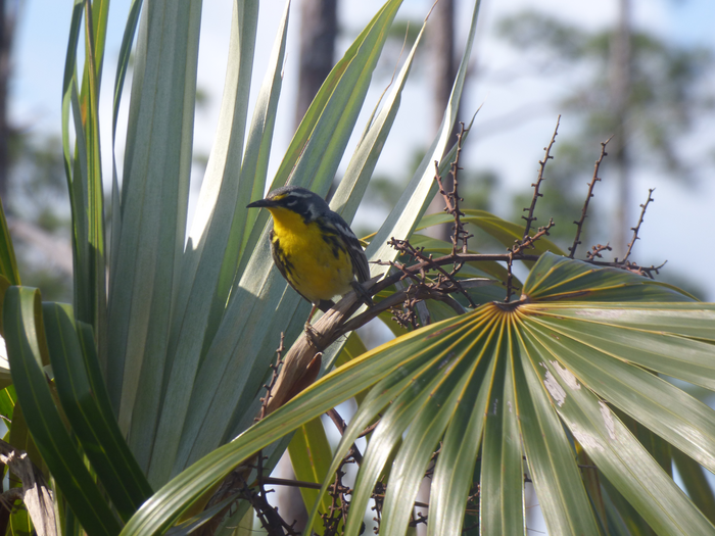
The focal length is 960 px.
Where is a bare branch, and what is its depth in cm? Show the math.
Pixel: (539, 181)
Edges: (522, 240), (559, 114)
Apparent span = √((559 - 522)² + (240 - 114)²) = 131 px
Real span ≈ 5.6 cm
Depth = focal length × real span / apparent span = 960 × 5.6 / 131 = 41.0 cm
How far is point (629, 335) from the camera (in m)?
0.350
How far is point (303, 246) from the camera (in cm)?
55.5
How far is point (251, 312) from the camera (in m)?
0.448
